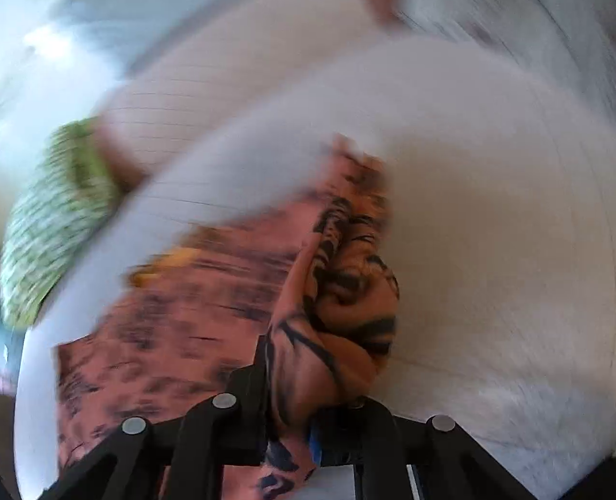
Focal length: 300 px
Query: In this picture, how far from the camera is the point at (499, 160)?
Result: 27.0 cm.
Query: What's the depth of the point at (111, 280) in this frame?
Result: 48.0 cm.
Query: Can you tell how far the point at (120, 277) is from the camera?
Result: 46.9 cm.
